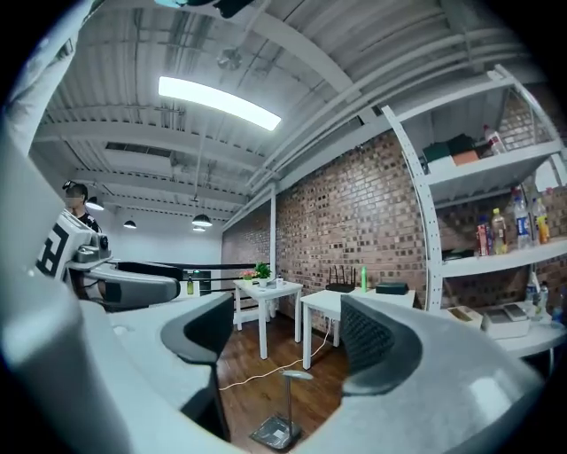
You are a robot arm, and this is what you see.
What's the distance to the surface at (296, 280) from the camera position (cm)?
Close to 197.9 cm.
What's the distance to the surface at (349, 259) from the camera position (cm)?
Close to 135.3 cm.
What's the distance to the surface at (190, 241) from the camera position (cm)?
Close to 504.2 cm.
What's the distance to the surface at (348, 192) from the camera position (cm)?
Close to 144.9 cm.
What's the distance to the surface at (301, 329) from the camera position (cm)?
Close to 167.6 cm.
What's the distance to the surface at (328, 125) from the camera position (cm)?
Close to 131.1 cm.
